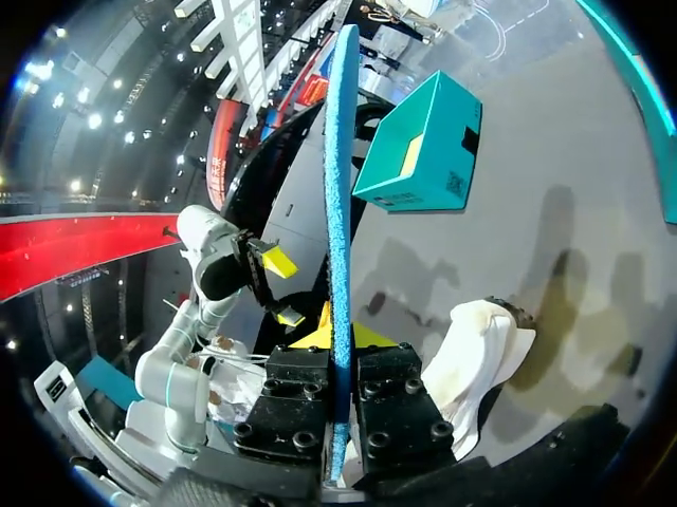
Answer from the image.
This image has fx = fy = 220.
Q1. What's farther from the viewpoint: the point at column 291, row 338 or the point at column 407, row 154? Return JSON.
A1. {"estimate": "point at column 291, row 338"}

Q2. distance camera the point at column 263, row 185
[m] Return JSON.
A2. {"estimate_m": 2.54}

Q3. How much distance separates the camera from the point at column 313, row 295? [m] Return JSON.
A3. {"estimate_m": 2.72}

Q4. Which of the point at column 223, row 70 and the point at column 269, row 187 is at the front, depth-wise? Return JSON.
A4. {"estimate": "point at column 269, row 187"}

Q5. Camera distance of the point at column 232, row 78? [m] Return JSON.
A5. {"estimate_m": 5.07}

